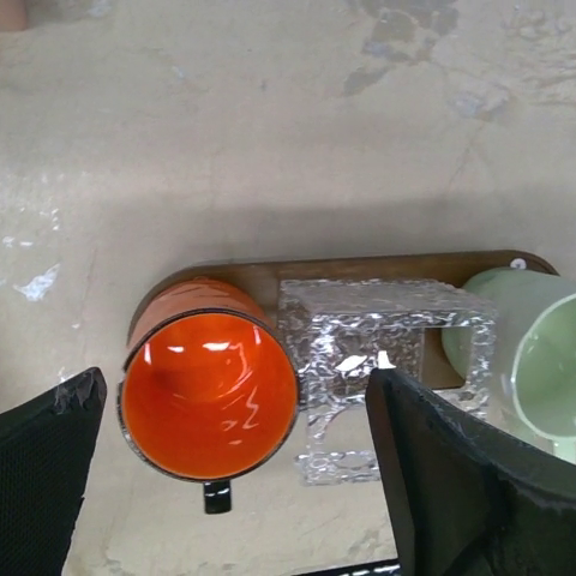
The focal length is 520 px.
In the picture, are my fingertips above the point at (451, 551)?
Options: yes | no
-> yes
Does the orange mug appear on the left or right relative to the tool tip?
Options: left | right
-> left
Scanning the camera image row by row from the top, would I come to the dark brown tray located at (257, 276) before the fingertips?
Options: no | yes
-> yes
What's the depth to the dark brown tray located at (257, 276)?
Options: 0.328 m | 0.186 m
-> 0.328 m
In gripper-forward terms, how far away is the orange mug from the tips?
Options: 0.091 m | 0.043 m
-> 0.091 m
